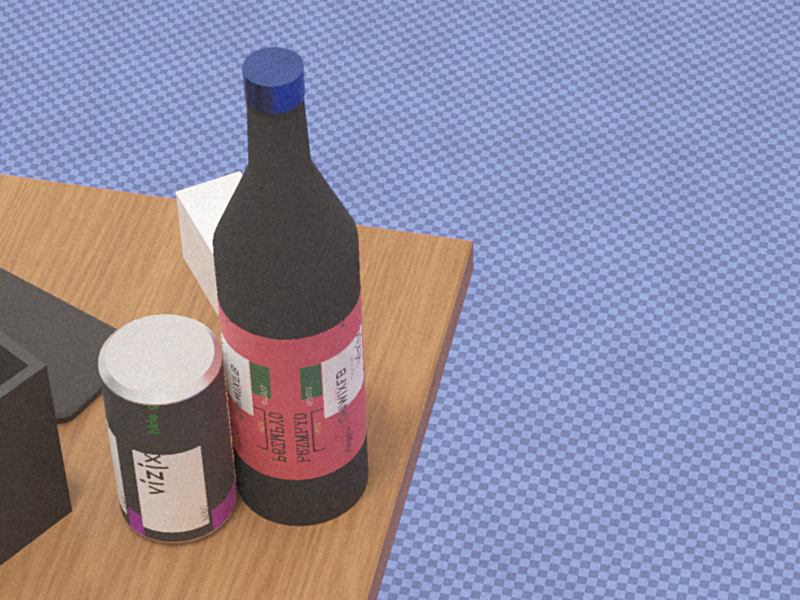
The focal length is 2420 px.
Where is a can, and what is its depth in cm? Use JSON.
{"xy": [168, 427], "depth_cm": 127.5}
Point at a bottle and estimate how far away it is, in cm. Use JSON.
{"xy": [290, 314], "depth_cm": 123.6}
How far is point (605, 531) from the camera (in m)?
2.322
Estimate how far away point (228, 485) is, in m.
1.340
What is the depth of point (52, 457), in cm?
132.6
